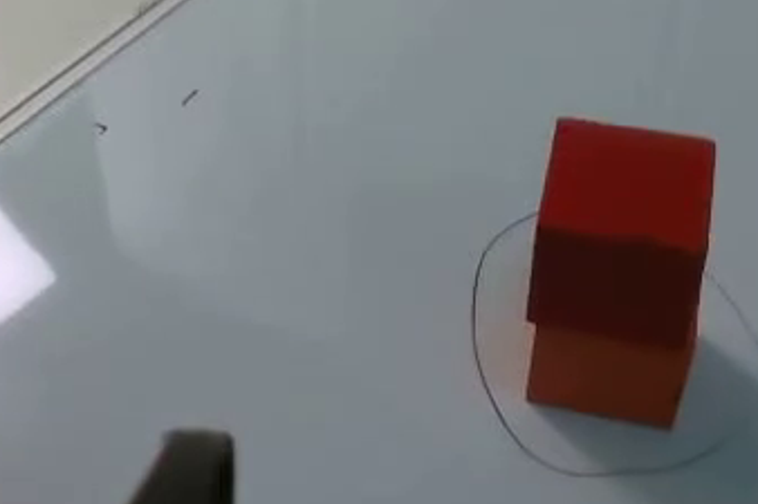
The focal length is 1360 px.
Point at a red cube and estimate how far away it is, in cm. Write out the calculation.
Pixel: (620, 236)
Edge pixels: (606, 337), (638, 129)
Size in pixels = sqrt((638 - 606)^2 + (337 - 129)^2) = 210 px
Real size: about 6.7 cm
Distance from the camera = focal length * real size / size in pixels = 1360 * 6.7 / 210 = 43.4 cm
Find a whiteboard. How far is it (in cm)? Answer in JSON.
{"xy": [232, 231], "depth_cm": 54.9}
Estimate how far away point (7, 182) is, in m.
0.581
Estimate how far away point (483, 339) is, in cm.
50.0
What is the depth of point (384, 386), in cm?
48.8
